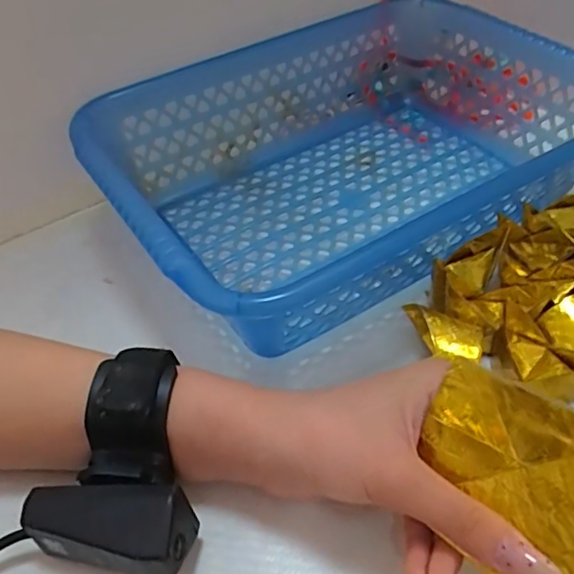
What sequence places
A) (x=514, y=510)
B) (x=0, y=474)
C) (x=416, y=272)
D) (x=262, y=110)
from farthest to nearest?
(x=262, y=110) → (x=416, y=272) → (x=0, y=474) → (x=514, y=510)

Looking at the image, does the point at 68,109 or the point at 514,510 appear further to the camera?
the point at 68,109

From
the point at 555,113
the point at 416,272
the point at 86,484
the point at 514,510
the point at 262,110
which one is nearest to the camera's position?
the point at 514,510

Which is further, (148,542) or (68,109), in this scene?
(68,109)

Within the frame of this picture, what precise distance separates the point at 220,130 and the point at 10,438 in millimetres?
274

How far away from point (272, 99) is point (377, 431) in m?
0.311

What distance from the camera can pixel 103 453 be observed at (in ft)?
0.825

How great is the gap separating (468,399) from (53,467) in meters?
0.201

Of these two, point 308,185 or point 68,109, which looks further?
point 308,185

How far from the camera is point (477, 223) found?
335 mm

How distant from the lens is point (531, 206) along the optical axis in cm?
37.1

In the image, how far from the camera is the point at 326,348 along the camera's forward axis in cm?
33.4

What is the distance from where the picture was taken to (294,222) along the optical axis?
406 mm

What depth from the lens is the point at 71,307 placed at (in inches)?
14.65

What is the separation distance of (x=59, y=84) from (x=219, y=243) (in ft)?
0.458

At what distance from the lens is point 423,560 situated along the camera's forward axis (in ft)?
0.692

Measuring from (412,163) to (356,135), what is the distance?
62mm

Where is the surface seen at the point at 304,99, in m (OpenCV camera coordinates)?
(0.015, -0.157, 0.465)

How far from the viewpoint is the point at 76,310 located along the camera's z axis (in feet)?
1.216

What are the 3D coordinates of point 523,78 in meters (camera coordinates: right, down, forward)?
(0.181, -0.160, 0.420)

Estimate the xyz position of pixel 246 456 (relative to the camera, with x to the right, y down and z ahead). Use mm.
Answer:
(-17, 72, 237)

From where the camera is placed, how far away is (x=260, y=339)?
11.85 inches

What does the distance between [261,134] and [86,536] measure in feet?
1.083
